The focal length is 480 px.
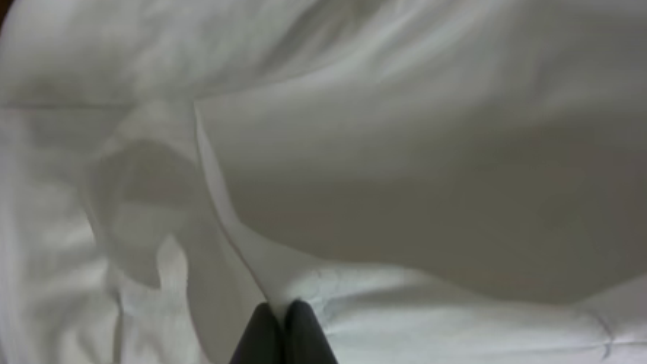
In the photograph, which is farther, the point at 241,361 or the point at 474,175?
the point at 474,175

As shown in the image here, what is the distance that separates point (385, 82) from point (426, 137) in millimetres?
34

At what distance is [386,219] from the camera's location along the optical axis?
0.761 feet

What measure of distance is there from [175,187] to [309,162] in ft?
0.21

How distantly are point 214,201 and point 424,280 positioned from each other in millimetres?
105

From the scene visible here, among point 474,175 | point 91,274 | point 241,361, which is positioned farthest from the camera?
point 474,175

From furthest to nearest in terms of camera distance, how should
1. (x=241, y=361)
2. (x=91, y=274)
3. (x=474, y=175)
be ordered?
(x=474, y=175) → (x=91, y=274) → (x=241, y=361)

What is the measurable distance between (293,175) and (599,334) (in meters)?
0.16

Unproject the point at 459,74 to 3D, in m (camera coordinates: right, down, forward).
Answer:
(0.067, -0.053, 0.236)

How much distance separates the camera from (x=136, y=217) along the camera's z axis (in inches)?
8.33

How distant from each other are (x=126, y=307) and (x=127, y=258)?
2.3 centimetres

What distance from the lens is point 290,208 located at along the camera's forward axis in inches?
8.87

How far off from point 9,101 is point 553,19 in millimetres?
261

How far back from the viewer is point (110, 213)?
0.689 feet

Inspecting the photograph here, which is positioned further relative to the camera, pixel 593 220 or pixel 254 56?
pixel 593 220

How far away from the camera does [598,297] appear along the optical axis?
24.2 cm

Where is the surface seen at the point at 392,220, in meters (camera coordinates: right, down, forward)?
(0.033, 0.018, 0.232)

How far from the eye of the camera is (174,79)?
0.695 ft

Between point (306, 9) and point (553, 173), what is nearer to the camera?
point (306, 9)

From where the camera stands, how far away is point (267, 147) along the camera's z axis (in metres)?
0.22

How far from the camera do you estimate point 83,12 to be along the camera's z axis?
0.20 m

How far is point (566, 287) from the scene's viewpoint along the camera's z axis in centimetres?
24.0

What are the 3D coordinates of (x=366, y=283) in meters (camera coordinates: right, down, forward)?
(0.020, 0.047, 0.224)
